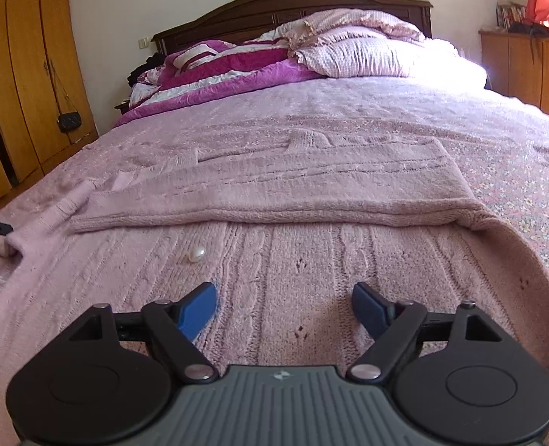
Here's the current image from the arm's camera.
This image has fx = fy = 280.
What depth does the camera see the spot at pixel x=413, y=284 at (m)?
0.15 metres.
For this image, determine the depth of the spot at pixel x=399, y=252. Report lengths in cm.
17 centimetres.
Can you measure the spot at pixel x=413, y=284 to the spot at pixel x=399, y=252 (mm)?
29 millimetres.
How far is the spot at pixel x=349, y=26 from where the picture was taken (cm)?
109 centimetres.
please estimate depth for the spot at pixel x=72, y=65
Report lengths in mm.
1856 millimetres.
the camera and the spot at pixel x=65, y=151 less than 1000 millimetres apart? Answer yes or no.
No.
